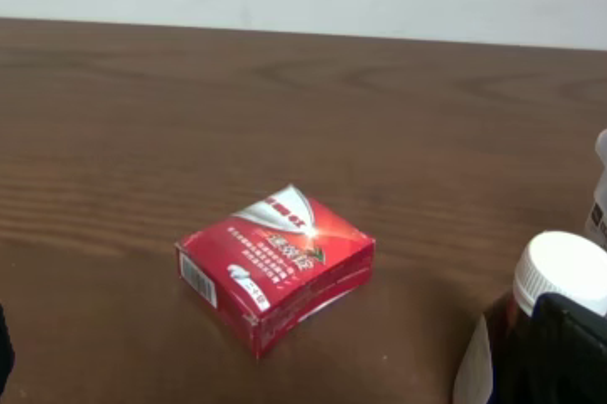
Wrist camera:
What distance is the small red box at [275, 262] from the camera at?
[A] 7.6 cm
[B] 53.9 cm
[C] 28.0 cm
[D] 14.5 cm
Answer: [C]
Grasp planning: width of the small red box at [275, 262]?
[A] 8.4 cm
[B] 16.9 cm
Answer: [A]
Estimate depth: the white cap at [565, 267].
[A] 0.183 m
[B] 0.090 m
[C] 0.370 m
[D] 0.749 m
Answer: [A]
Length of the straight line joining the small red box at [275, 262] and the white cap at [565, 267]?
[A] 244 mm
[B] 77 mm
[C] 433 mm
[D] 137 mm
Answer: [D]
